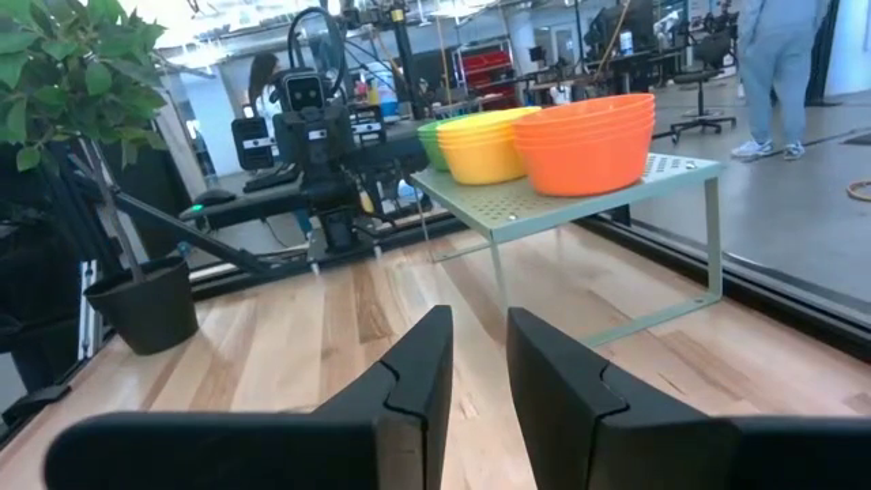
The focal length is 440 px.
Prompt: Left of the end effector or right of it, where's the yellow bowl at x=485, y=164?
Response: right

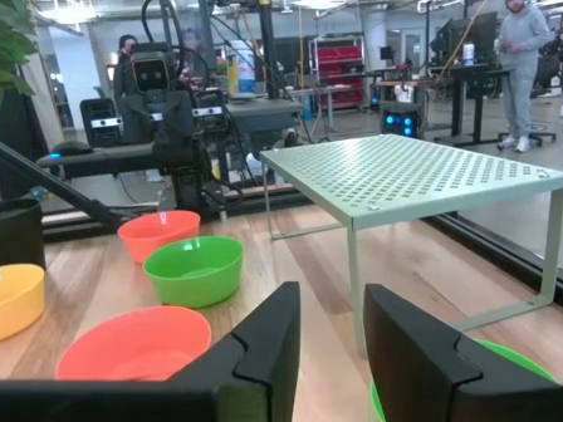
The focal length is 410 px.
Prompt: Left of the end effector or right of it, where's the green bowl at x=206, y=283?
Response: left

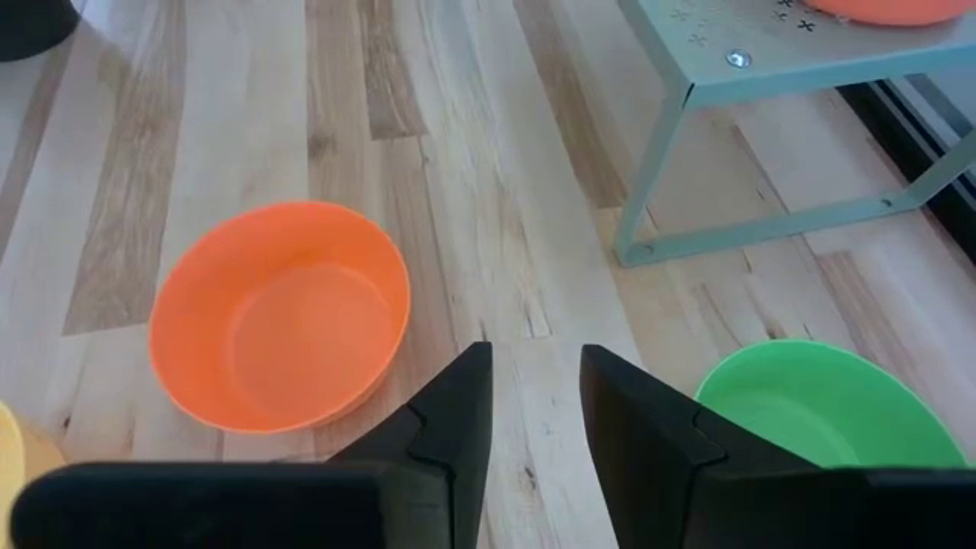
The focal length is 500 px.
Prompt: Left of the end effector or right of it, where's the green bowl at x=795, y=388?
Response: right

